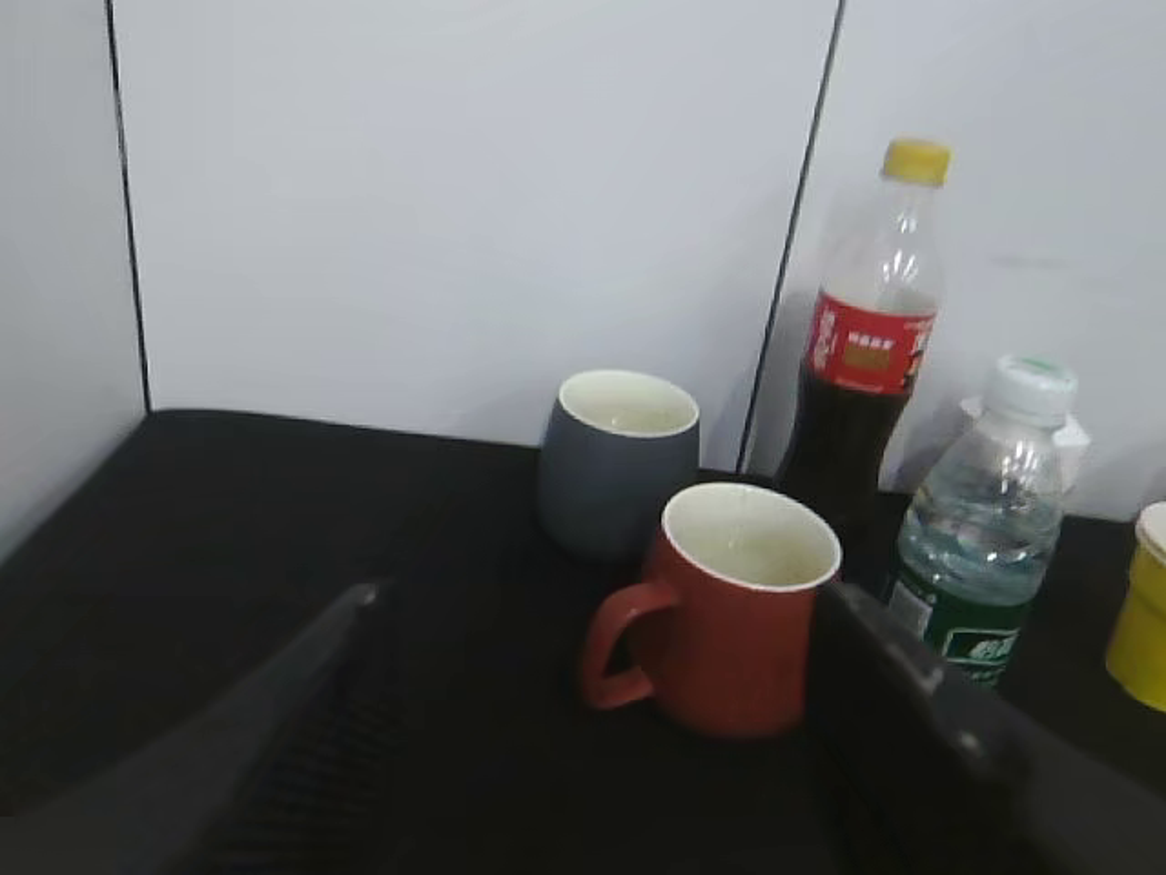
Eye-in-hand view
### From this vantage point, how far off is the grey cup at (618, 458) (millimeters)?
463 mm

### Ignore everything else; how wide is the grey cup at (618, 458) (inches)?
3.3 in

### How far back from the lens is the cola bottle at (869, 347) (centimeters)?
46.6 cm

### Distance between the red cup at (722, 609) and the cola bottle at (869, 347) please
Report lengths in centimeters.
18.1 cm

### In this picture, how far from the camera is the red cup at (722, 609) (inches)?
14.1 in

